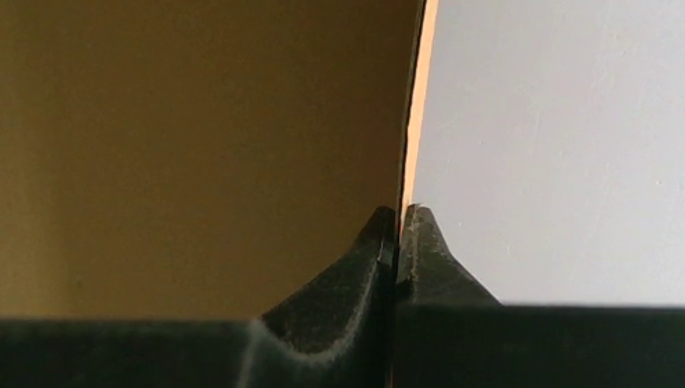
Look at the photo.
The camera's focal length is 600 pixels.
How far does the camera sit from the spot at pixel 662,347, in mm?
31 millimetres
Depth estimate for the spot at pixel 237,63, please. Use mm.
172 millimetres
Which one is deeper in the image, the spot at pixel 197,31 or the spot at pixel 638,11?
the spot at pixel 638,11
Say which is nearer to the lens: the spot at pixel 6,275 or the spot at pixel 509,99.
the spot at pixel 6,275
